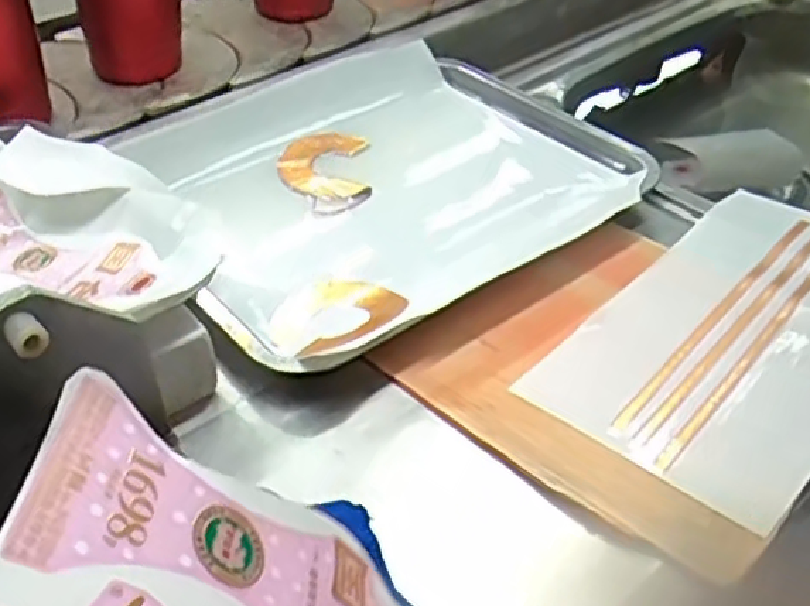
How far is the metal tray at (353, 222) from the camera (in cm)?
63.7
